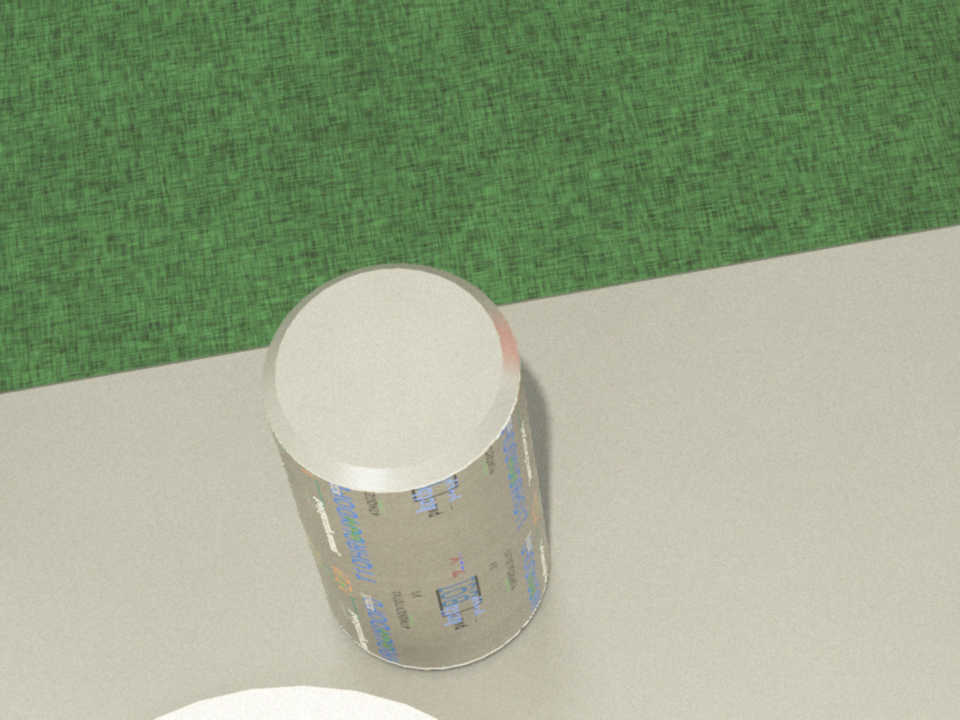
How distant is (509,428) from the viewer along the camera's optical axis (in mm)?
694

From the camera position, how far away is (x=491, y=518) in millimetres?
717

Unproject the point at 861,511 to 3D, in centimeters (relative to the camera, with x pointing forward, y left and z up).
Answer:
(79.9, -11.1, -4.4)

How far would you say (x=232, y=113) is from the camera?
1694 mm

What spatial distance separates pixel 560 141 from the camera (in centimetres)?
166.3

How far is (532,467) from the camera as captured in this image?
73.6 cm

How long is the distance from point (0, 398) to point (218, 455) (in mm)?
72

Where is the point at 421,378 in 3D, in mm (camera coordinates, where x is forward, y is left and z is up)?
(693, 15, -5)

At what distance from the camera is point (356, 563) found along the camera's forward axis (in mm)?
727

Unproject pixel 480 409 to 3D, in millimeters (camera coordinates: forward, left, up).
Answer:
(687, 0, -12)

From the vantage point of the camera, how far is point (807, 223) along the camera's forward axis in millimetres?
1620

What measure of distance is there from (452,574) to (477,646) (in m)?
0.050

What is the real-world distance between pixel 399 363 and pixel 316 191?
0.974 metres

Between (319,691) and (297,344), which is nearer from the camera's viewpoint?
(297,344)

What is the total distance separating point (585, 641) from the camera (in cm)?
78.6

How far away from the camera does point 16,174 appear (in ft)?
5.531

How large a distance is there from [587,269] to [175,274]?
0.246m

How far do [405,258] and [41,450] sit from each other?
81.0cm

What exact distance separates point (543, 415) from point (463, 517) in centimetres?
12.2

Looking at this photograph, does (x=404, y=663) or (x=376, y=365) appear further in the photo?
(x=404, y=663)

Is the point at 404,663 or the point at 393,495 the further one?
the point at 404,663
